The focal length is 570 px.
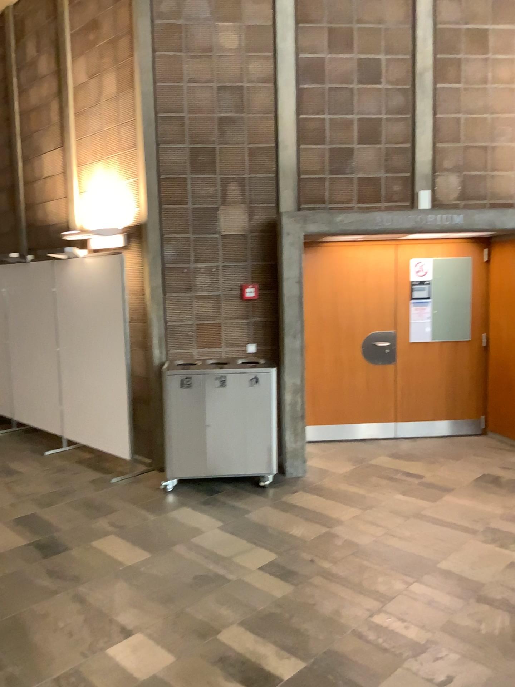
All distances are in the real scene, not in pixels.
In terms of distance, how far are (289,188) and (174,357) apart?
5.77 ft

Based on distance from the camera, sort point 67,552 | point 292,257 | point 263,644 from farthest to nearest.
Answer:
point 292,257 > point 67,552 > point 263,644

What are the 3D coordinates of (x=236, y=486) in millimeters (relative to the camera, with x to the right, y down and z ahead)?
(-166, 1225, 4656)

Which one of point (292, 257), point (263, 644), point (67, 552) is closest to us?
point (263, 644)

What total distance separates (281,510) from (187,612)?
136cm

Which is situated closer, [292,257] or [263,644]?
[263,644]

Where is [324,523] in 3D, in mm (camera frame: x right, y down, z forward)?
(468, 1285, 3906)

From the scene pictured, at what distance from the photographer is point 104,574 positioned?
3283 mm

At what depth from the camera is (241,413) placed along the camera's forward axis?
15.0ft

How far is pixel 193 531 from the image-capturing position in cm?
381

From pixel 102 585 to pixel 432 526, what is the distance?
2142 millimetres

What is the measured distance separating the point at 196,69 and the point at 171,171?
881 millimetres

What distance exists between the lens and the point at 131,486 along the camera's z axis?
4.67 metres

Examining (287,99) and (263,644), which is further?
(287,99)

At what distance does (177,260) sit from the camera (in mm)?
4984

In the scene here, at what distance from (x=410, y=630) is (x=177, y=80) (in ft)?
14.5

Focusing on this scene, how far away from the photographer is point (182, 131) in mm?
4895

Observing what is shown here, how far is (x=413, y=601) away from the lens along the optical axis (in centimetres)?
294

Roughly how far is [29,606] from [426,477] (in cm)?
314

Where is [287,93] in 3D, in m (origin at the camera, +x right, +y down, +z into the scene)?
(0.26, -2.08, 4.89)

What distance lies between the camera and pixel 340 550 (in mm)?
3508

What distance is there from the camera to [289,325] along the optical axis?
188 inches
